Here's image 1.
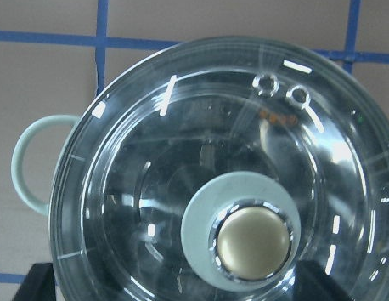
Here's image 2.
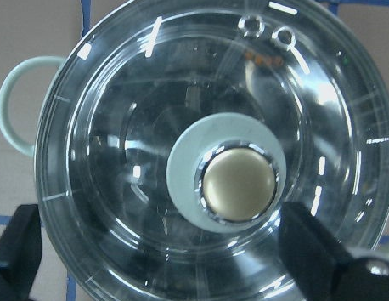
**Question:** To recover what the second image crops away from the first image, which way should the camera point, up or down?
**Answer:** up

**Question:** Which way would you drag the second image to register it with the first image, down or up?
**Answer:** down

